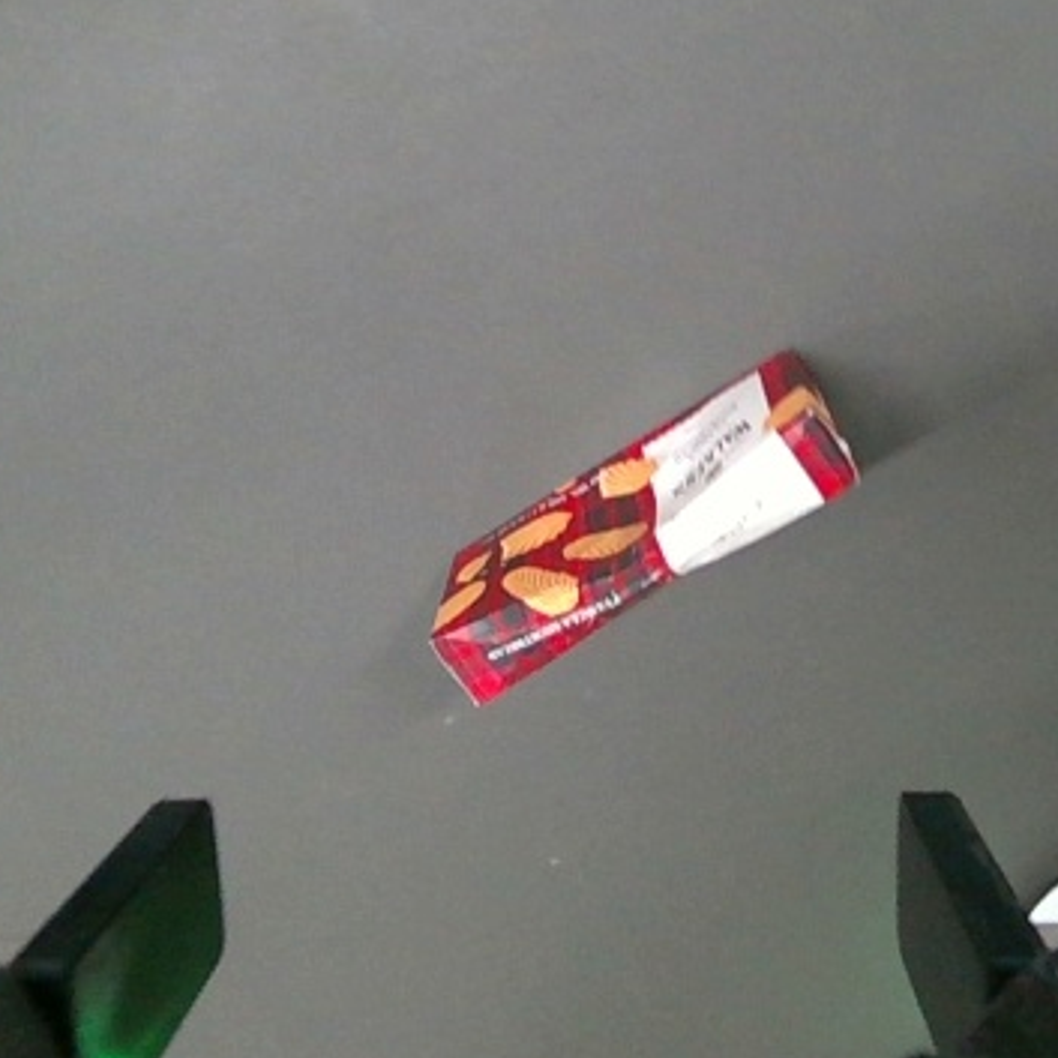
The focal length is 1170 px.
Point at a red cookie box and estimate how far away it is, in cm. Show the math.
Position in the image: (639, 529)
Opposite edges: (433, 644), (831, 411)
Apparent size = √((831 - 433)² + (644 - 411)²) = 461 px
Physical size ≈ 21.7 cm
Depth = focal length · physical size / apparent size = 1170 · 21.7 / 461 = 55.1 cm
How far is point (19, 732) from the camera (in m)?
0.69
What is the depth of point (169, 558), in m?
0.65
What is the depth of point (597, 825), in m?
0.69
